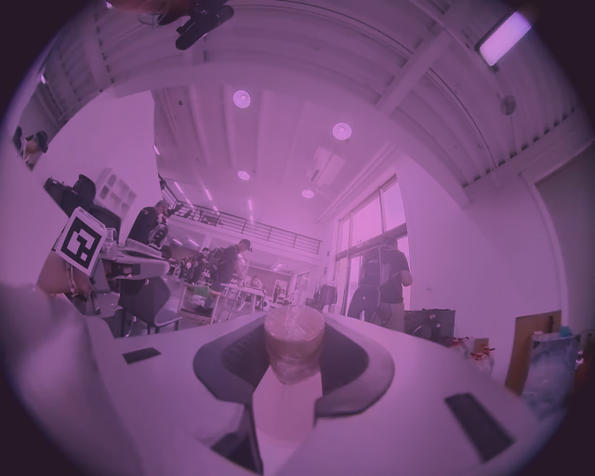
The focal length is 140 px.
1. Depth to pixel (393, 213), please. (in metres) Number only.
3.57
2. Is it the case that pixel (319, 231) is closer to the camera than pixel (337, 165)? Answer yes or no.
no
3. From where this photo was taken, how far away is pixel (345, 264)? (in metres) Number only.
5.36
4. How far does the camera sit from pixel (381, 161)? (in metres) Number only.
3.68
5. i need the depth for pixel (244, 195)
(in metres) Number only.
6.84
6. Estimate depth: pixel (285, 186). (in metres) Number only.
7.09
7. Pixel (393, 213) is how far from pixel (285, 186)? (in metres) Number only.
5.31
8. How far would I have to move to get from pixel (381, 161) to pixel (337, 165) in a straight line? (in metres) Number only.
1.60
